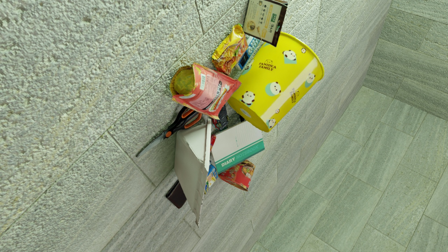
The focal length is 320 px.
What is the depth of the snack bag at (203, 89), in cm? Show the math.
Edge pixels: (173, 75), (228, 99)
True span across the line of sight ≈ 15.6 cm
Span in the image = √((228 - 173)² + (99 - 75)²) = 60 px
Depth = focal length × true span / span in the image = 320 × 15.6 / 60 = 83.2 cm
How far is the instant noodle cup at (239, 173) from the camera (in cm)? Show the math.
Edge pixels: (218, 174), (248, 188)
True span across the line of sight ≈ 13.6 cm
Span in the image = √((248 - 218)² + (188 - 174)²) = 33 px
Depth = focal length × true span / span in the image = 320 × 13.6 / 33 = 131.9 cm
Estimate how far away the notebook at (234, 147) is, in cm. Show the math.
Edge pixels: (213, 156), (261, 131)
True span across the line of sight ≈ 19.5 cm
Span in the image = √((261 - 213)² + (156 - 131)²) = 54 px
Depth = focal length × true span / span in the image = 320 × 19.5 / 54 = 115.6 cm
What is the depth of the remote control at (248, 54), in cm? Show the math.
Edge pixels: (254, 37), (240, 70)
True span across the line of sight ≈ 11.1 cm
Span in the image = √((254 - 240)² + (70 - 37)²) = 36 px
Depth = focal length × true span / span in the image = 320 × 11.1 / 36 = 98.7 cm
